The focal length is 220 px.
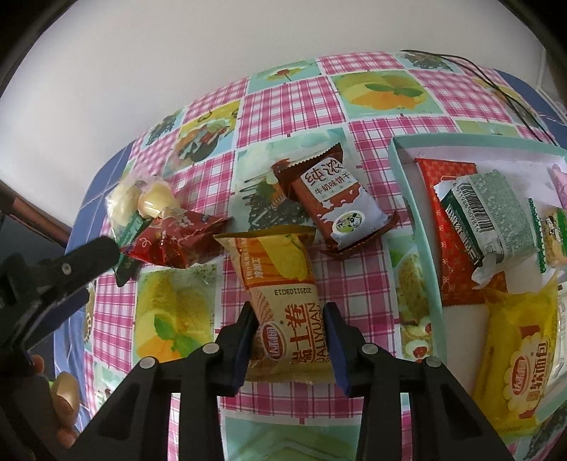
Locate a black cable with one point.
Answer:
(496, 89)

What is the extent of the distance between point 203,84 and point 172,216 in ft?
1.103

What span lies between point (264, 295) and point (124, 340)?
206 millimetres

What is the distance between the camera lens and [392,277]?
0.429ft

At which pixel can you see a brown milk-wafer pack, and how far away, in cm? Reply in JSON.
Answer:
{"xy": [337, 199], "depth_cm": 13.6}

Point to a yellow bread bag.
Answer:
(517, 351)

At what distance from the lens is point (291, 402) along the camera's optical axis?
11.9 cm

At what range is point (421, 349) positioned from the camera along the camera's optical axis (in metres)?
0.108

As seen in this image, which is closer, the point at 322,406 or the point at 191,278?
the point at 322,406

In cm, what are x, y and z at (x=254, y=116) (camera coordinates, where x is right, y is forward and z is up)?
(-4.1, 23.5, 16.8)

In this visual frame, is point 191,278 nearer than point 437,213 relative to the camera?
No

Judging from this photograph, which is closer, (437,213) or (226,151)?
(437,213)

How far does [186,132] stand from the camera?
0.280 meters

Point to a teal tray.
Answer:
[478,143]

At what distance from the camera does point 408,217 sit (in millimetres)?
140

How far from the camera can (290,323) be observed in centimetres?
10.1

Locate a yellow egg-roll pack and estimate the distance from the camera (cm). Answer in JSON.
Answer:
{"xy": [280, 270], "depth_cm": 11.4}

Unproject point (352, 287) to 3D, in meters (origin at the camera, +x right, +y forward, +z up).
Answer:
(0.043, 0.137, -0.024)

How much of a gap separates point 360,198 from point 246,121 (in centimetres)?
19.4

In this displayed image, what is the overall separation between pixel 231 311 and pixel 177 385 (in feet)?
0.311

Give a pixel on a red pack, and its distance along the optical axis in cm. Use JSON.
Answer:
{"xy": [447, 248], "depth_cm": 11.3}

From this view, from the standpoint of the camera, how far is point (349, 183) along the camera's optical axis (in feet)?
0.452

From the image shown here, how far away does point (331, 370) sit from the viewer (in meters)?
0.096
